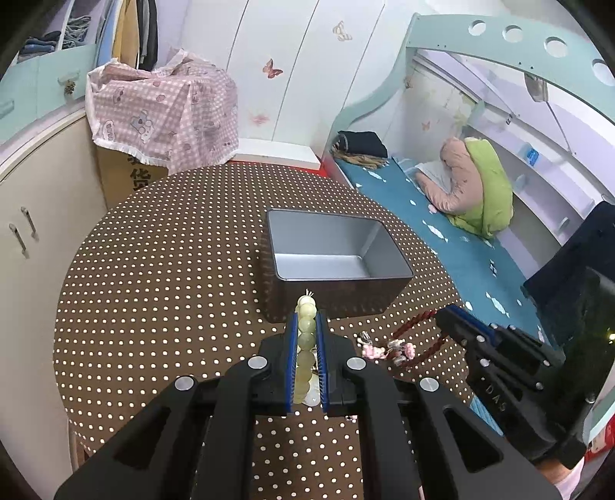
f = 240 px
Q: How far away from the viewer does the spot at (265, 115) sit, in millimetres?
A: It's 1348 mm away.
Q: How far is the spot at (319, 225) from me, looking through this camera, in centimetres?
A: I'd estimate 27.5 cm.
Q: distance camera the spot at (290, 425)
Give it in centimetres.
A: Somewhere near 16.3 cm.
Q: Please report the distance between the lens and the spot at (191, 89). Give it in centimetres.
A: Somewhere near 57.9 cm.
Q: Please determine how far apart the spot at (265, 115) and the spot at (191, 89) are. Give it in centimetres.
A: I get 86.2 cm.
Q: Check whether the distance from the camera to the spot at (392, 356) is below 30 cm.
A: Yes
